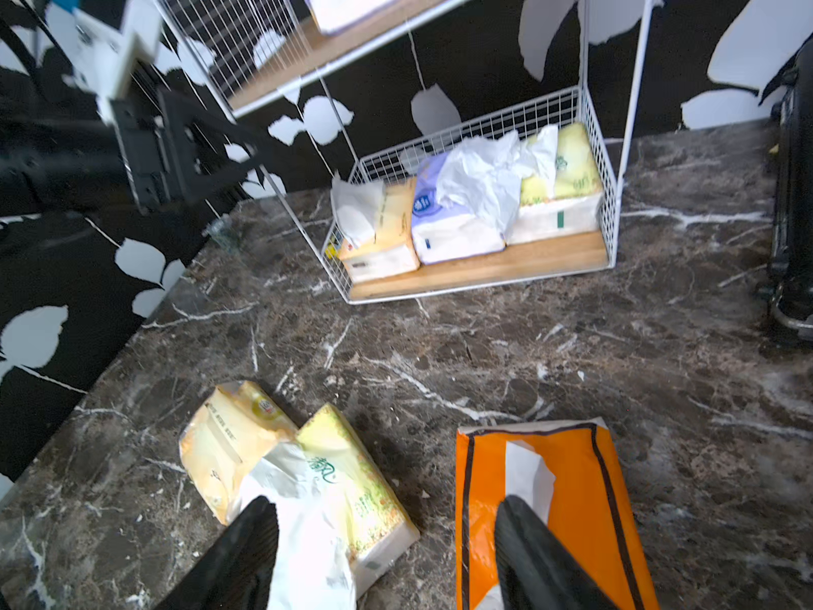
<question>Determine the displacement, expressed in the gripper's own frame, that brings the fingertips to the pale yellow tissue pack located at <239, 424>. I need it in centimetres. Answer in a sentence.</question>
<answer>It's 14.2 centimetres to the left, 15.4 centimetres down and 19.2 centimetres forward in the gripper's frame.</answer>
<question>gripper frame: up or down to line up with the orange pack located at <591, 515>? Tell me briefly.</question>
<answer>Move the gripper down.</answer>
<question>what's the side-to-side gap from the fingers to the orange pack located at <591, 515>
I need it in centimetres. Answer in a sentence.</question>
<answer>For the fingers to line up with the orange pack located at <591, 515>, the hand should shift 10.8 centimetres to the right.</answer>
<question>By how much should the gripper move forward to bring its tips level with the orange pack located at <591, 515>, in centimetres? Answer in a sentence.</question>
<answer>The remaining forward travel before the fingers are even with the orange pack located at <591, 515> is 5.3 centimetres.</answer>
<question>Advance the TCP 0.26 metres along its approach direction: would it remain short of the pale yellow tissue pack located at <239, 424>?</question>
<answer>no</answer>
